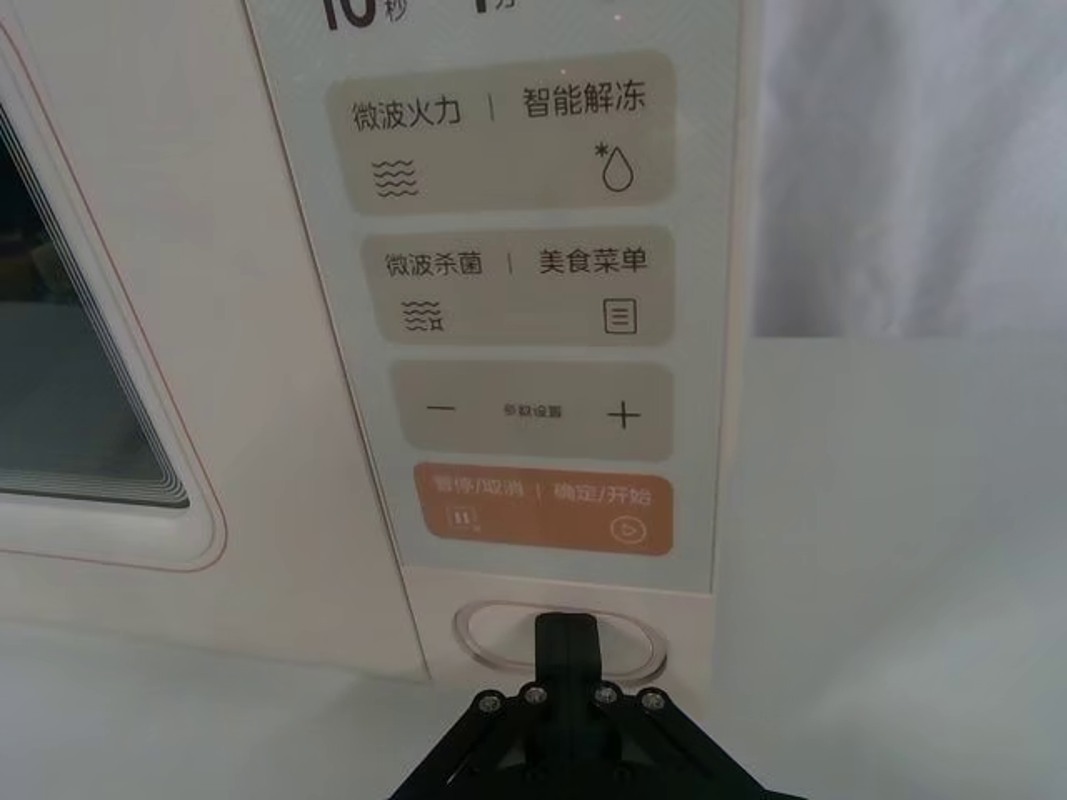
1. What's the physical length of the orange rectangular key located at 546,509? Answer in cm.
Roughly 5.9 centimeters
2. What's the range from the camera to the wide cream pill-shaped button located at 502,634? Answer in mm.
Roughly 177 millimeters
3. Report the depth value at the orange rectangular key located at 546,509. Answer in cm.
Roughly 14.9 centimeters
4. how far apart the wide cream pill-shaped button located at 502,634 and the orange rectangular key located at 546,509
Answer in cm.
Roughly 4.8 centimeters
